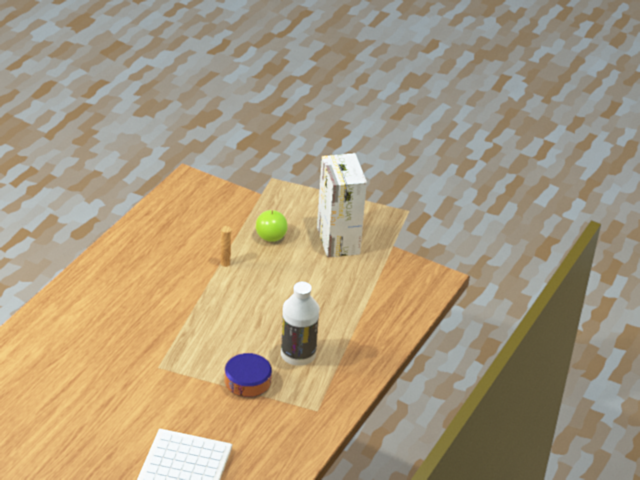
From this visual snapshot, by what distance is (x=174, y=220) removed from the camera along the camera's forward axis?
3027 mm

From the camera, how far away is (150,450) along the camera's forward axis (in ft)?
8.276

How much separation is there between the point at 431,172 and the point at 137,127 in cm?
87.8

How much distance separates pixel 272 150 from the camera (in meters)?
4.351

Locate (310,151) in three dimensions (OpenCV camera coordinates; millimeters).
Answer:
(-28, -259, 4358)

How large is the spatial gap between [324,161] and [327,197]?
0.231 ft

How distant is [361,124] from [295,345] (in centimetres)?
187.7

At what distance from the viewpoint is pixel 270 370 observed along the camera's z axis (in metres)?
2.657

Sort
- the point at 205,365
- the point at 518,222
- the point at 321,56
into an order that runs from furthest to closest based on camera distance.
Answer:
the point at 321,56 > the point at 518,222 > the point at 205,365

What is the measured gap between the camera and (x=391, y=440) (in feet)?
11.427

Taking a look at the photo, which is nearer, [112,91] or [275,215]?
[275,215]

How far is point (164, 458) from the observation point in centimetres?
250.5

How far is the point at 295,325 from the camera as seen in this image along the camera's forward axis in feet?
8.722

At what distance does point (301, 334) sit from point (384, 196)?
1.581 metres

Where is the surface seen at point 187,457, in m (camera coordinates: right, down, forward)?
(-0.223, 0.366, 2.509)

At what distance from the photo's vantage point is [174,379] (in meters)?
2.675

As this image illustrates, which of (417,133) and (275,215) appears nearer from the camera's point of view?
(275,215)

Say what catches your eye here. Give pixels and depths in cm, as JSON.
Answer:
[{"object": "cylinder", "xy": [225, 246], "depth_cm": 289.0}, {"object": "bottle", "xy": [300, 326], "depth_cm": 265.8}]
